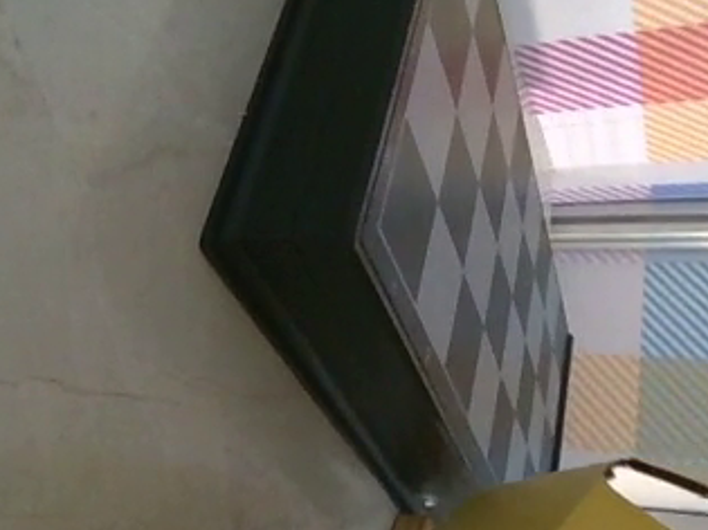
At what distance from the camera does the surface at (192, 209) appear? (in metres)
0.228 metres

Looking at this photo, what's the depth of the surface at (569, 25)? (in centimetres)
57.8 centimetres

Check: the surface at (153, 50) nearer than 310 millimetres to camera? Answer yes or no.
yes

